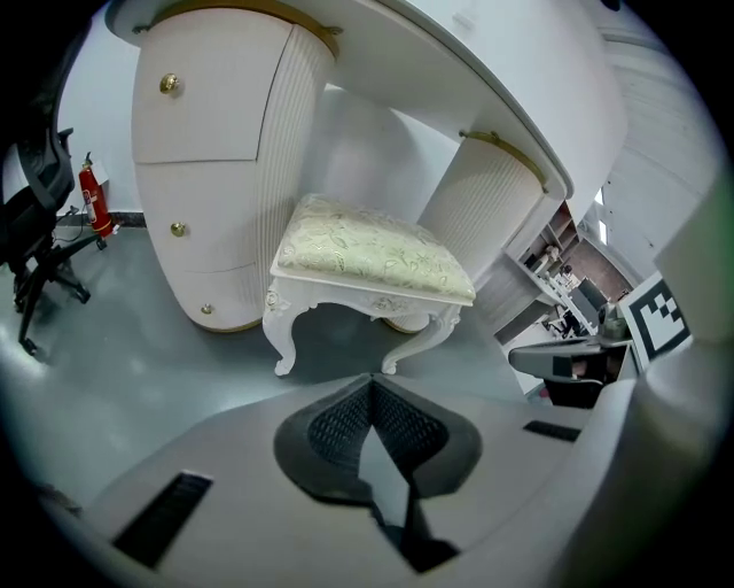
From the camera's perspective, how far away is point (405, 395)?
82 mm

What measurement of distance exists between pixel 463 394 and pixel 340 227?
771 mm

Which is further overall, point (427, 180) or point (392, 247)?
point (427, 180)

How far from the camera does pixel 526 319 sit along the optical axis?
1.220 meters

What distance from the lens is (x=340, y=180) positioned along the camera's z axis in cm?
63.9

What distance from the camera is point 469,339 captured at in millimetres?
868

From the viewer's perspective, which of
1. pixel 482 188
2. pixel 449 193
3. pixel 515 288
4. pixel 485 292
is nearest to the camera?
pixel 482 188

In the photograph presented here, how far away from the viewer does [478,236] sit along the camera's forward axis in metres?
0.412

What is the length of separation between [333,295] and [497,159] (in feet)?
1.572

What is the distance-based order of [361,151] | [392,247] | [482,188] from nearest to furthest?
[392,247] → [482,188] → [361,151]

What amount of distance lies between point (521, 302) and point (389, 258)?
3.817 feet

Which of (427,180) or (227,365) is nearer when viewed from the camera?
(227,365)

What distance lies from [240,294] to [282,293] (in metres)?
0.253

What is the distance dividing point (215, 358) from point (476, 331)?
4.092 ft

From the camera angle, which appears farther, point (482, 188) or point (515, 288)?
point (515, 288)

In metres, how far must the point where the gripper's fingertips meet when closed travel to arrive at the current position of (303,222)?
0.212

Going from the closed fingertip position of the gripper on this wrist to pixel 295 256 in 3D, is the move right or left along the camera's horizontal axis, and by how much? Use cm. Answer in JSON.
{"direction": "left", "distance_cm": 8.6}

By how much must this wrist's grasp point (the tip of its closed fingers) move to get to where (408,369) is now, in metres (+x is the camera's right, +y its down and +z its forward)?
(0.149, 0.235, 0.497)

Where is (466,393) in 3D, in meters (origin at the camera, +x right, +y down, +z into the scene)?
(0.417, 0.425, 0.608)

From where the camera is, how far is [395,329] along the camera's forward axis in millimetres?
695

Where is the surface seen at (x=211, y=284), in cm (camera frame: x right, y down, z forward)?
(-33.1, -1.7, 29.6)

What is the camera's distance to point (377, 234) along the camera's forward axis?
26.6cm

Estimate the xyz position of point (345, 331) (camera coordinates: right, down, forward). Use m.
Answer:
(-0.077, 0.142, 0.616)

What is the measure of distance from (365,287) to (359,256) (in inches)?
1.55

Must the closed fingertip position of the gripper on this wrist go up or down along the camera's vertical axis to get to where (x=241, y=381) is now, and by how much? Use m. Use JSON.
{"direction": "down", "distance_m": 0.187}

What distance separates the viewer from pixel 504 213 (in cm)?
35.6

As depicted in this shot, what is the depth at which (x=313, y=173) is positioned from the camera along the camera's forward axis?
0.599 m
